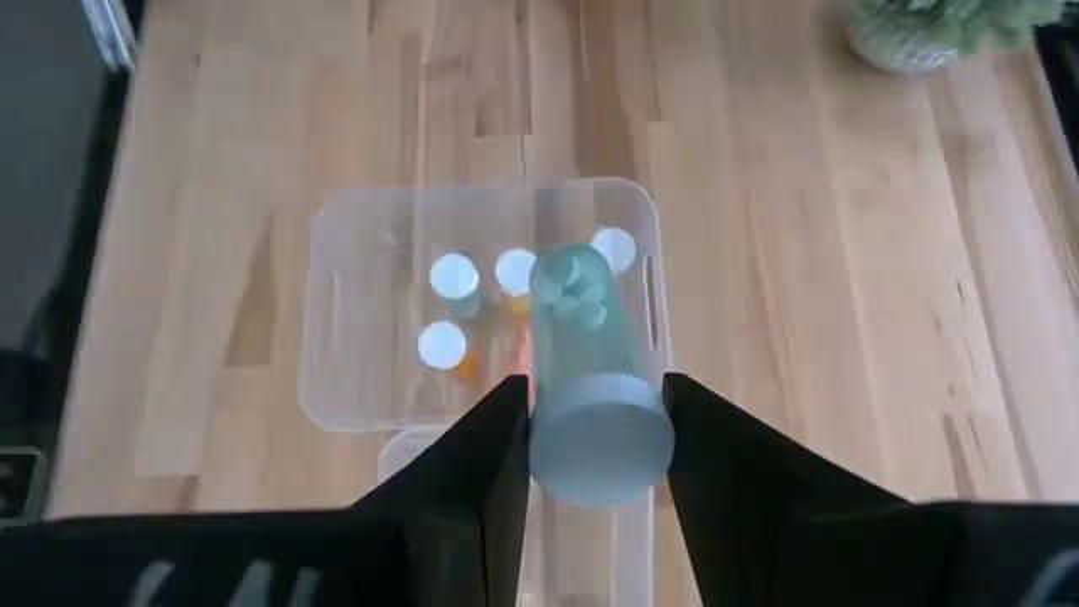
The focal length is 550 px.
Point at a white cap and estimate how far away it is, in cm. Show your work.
Position in the image: (440, 344)
Edges: (418, 344), (466, 344)
Size in pixels = 466 - 418 = 48 px
Real size: about 2.6 cm
Distance = focal length * real size / size in pixels = 550 * 2.6 / 48 = 29.8 cm
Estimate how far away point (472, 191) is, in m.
0.396
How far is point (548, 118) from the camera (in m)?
0.412
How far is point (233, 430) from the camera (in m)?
0.352
